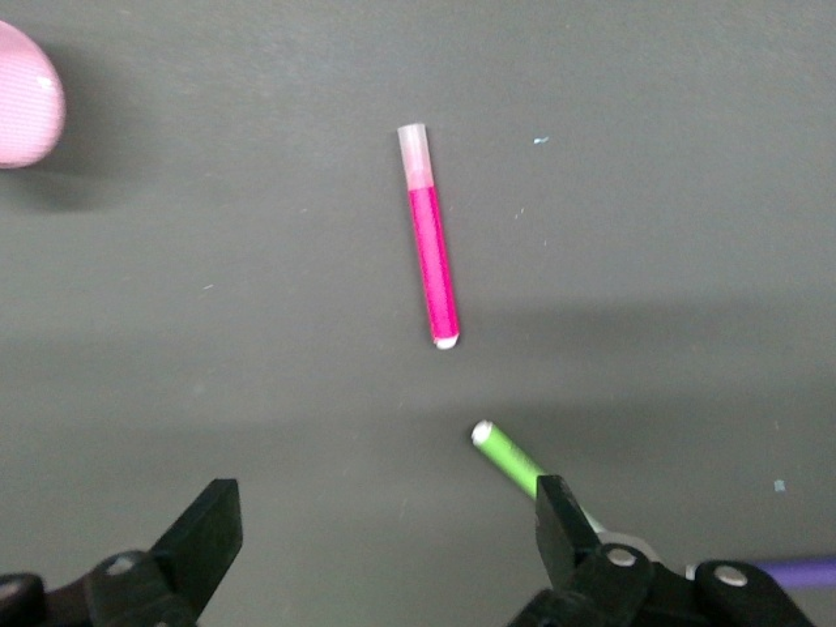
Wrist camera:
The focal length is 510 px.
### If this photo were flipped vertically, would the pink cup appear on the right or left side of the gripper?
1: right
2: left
2

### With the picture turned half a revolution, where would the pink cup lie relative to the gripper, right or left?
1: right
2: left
1

